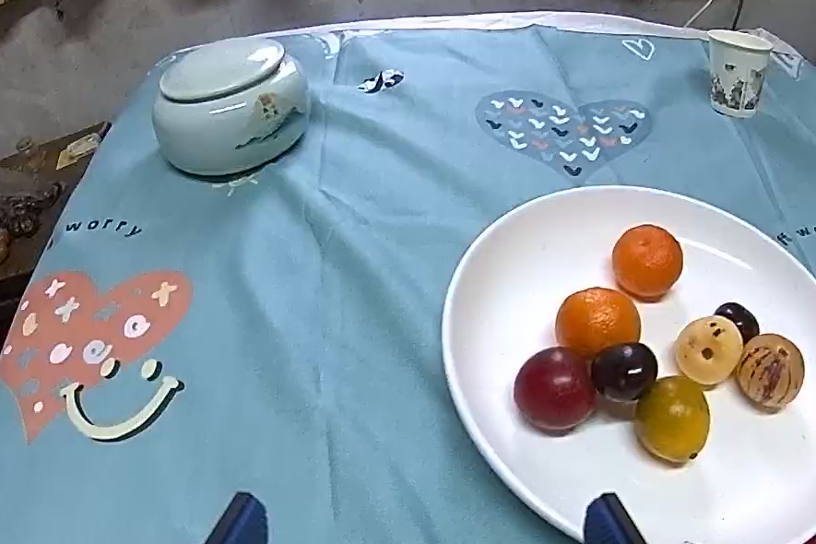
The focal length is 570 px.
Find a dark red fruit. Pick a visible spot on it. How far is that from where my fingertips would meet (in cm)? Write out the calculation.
Where the fingertips would meet: at (422, 500), depth ≈ 13.1 cm
Dark red fruit: at (553, 394), depth ≈ 25.8 cm
Ahead = object depth − fingertip depth = 25.8 − 13.1 = 12.7 cm
Right of the fingertips ≈ 6.0 cm
Down from the fingertips ≈ -1.6 cm
Total distance = √(ahead² + right² + down²) = √(12.7² + 6.0² + (-1.6)²) = 14.1 cm
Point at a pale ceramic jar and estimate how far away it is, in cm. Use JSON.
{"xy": [230, 106], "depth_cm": 38.2}
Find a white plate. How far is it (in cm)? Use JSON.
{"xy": [769, 477], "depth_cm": 25.8}
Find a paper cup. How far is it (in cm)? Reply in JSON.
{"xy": [738, 56], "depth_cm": 43.8}
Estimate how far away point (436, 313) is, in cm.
33.1
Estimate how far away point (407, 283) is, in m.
0.344
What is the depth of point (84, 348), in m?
0.316
